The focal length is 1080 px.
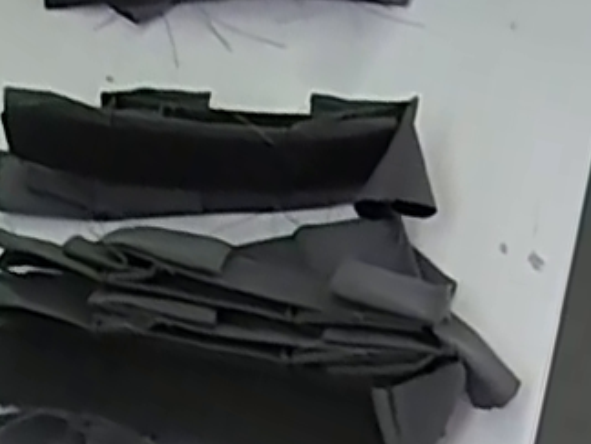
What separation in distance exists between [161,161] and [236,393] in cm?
13.2

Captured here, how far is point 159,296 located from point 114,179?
0.355 feet

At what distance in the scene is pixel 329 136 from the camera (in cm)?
49.9

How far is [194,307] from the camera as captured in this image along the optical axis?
17.42 inches

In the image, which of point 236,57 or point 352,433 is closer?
point 352,433

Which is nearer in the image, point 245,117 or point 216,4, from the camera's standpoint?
point 245,117

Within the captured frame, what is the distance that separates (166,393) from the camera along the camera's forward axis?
44.6 centimetres

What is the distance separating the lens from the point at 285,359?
17.34 inches

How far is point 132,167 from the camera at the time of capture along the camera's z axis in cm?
52.5

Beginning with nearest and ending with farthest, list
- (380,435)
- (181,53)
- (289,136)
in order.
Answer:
(380,435), (289,136), (181,53)

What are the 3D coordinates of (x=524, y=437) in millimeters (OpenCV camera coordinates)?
(99, 93, 466)

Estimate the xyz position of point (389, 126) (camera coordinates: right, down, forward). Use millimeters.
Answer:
(44, -44, 514)

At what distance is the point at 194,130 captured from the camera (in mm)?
503

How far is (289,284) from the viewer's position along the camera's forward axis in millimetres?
453

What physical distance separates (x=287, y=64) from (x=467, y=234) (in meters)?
0.182

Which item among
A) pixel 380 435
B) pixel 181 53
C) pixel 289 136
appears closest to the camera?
pixel 380 435

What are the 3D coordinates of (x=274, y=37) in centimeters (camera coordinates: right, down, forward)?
(-1.3, -11.0, 65.6)

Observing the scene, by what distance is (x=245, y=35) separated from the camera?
649 mm

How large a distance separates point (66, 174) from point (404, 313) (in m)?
0.195

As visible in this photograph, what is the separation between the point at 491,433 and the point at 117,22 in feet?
1.100

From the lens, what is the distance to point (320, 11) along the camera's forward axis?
0.663 meters

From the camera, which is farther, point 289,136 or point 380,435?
point 289,136

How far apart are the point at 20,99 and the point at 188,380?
16.2cm
